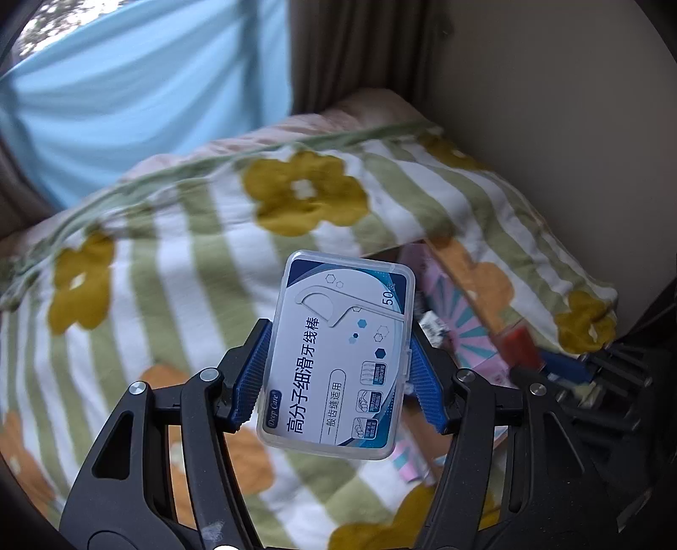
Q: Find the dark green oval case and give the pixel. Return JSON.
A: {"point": null}
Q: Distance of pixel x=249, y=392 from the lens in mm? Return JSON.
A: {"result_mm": 77}
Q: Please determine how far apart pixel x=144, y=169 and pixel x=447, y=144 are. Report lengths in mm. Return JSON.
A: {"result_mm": 921}
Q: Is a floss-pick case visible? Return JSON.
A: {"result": true}
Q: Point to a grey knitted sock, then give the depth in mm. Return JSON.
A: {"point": null, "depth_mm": null}
